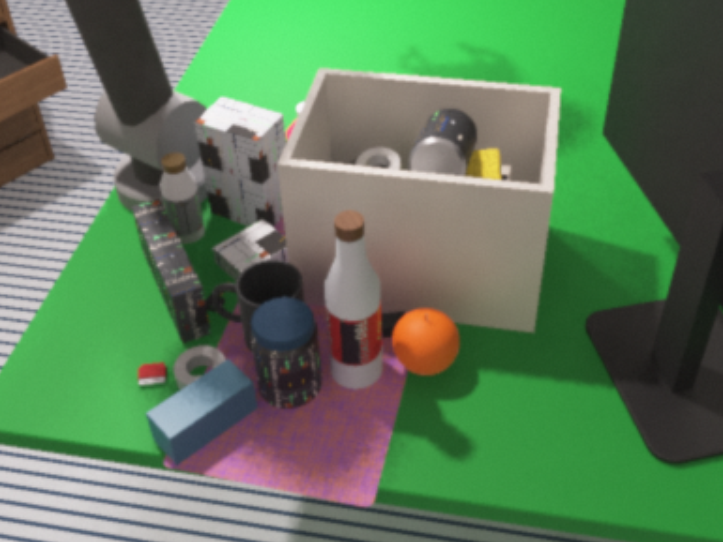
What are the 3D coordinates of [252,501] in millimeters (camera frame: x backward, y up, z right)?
(-1973, -481, -227)

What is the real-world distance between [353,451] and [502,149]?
429 mm

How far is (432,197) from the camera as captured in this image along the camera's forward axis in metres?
1.007

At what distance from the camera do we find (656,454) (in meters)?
0.988

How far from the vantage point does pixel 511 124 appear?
1146mm

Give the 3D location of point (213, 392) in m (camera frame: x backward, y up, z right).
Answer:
(-1.012, -0.131, -0.160)

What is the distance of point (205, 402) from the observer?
3.291 feet

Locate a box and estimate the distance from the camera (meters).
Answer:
[171,271], 1.101 meters

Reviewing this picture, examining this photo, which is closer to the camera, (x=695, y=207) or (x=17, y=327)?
(x=695, y=207)

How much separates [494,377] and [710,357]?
251mm

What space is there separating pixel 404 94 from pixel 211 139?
0.848 feet

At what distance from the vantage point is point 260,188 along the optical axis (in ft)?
3.977

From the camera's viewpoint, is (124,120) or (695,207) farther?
(124,120)

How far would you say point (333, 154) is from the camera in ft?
4.056

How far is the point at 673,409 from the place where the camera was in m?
1.025

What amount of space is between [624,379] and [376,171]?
368 mm

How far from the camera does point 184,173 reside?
119.2 centimetres
